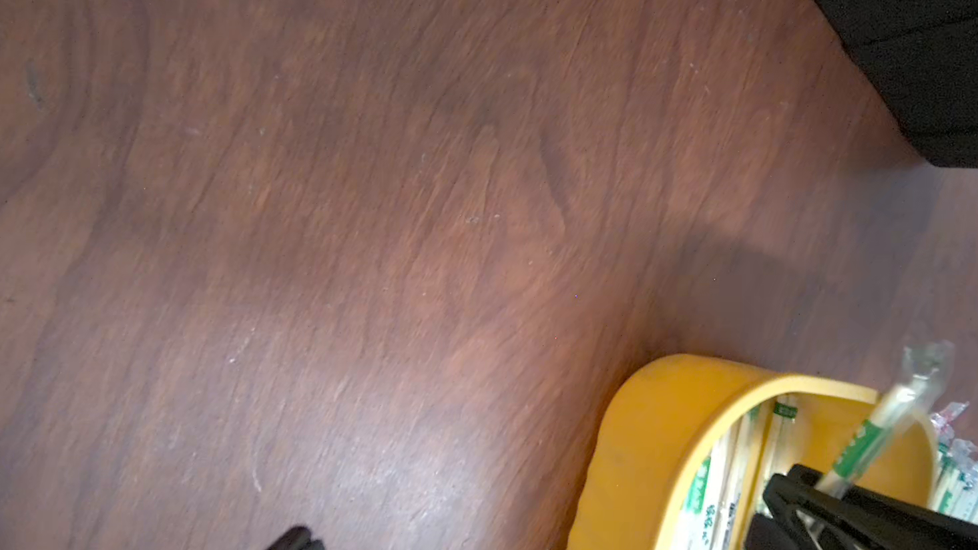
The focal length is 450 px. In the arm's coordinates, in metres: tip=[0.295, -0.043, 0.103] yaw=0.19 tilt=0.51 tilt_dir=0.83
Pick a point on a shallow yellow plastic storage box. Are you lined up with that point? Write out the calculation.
Shallow yellow plastic storage box: at (680, 401)
Going straight down, the gripper lands at: (450, 377)
Error right in the image ≈ 0.080 m
Error up in the image ≈ -0.008 m
Image right, in the arm's axes = (cos(yaw), sin(yaw)) = (cos(0.19), sin(0.19)) = (0.982, 0.189)
Image up, in the arm's axes = (-sin(yaw), cos(yaw)) = (-0.189, 0.982)
Move = error right * image right + error up * image up = 0.080 * (0.982, 0.189) + (-0.008) * (-0.189, 0.982) = (0.080, 0.007) m
Goal = tip + move = (0.295, -0.043) + (0.080, 0.007) = (0.375, -0.036) m
Distance to move = sqrt(0.080^2 + 0.007^2) = 0.080 m
Lined up (within 0.02 m)? 0.080 >= 0.02, so no
